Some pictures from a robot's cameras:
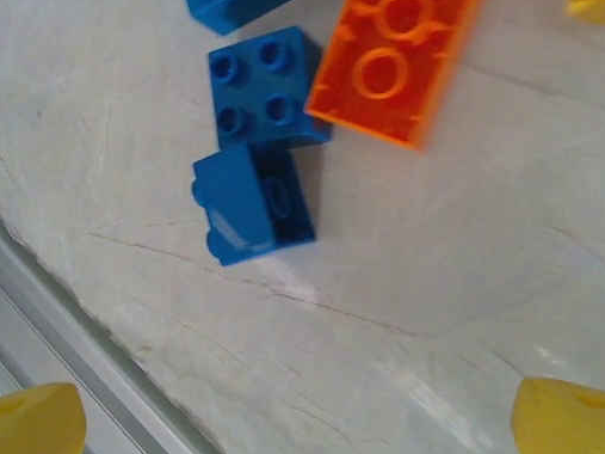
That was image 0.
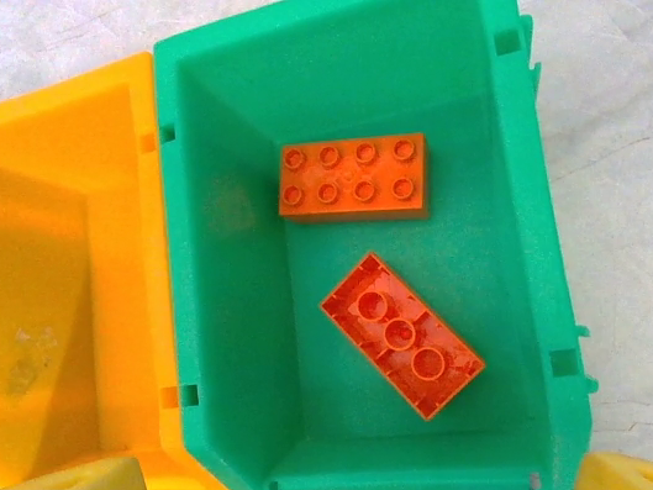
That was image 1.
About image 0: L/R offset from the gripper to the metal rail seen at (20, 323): 12.3 cm left.
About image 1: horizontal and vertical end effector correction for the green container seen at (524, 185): 4.5 cm right and 4.2 cm up.
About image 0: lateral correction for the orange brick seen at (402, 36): Right.
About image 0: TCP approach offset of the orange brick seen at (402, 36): 6.1 cm.
